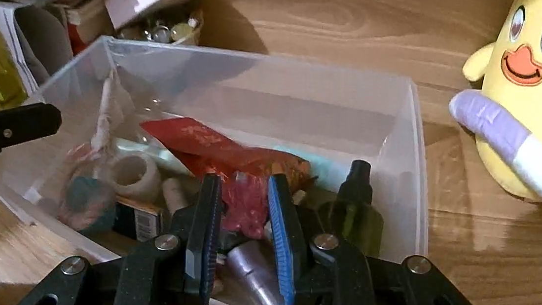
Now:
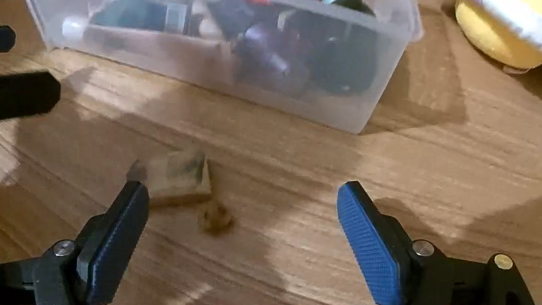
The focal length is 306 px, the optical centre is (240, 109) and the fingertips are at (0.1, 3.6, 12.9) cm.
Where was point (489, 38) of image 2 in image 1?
[513, 185]
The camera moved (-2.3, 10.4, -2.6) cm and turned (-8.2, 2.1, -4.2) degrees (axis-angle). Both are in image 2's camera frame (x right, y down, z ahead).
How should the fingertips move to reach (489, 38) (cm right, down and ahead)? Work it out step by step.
Match in image 1: (513, 185)
Lens distortion: too large to triangulate
Depth ≈ 18.5 cm
Right of the camera ≈ 20.7 cm
Down from the camera ≈ -5.9 cm
Offset = (right, down, depth) - fingertips = (20.7, -5.9, 18.5) - (0.1, 3.6, 12.9) = (20.6, -9.5, 5.6) cm
Would closing now pinch that exact spot? no
